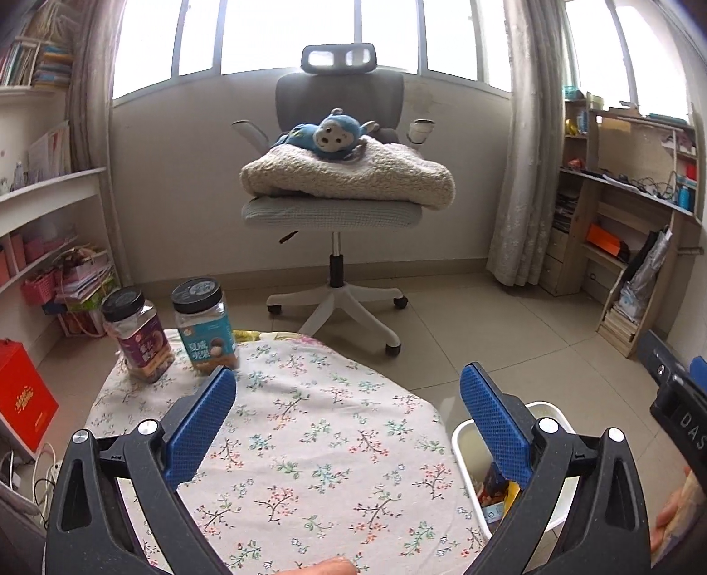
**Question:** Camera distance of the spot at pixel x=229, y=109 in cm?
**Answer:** About 96 cm.

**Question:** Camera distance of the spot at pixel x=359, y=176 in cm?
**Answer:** About 61 cm.

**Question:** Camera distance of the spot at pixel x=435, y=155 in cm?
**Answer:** About 124 cm.

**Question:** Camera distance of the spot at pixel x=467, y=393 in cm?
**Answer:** About 10 cm.

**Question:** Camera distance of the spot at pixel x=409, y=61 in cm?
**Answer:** About 102 cm.

